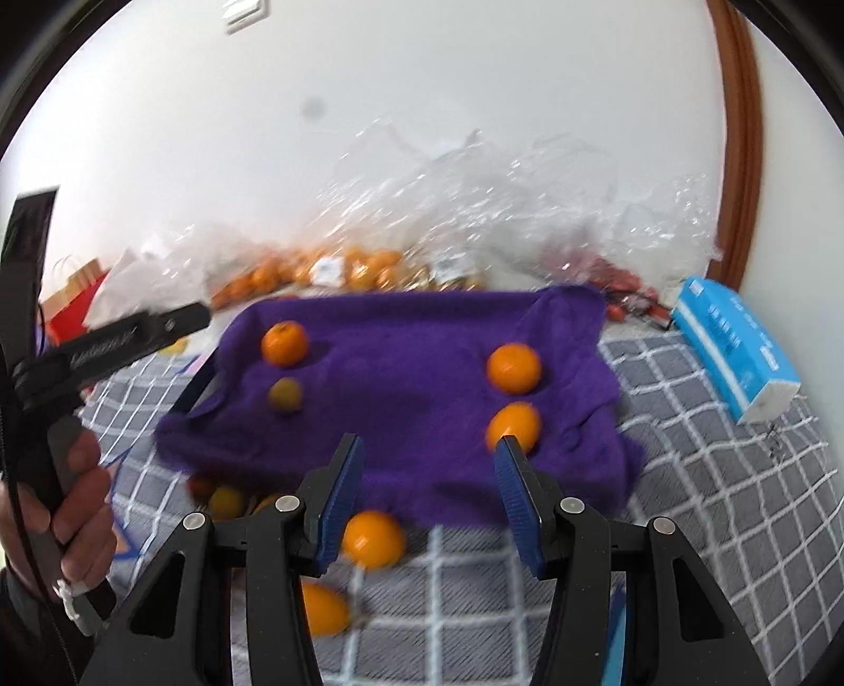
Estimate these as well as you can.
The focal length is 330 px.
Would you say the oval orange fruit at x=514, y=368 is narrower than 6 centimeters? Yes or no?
yes

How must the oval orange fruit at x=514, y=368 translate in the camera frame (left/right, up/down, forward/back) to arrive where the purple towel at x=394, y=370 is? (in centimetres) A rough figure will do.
left by 9 centimeters / down by 0 centimeters / forward by 4 centimeters

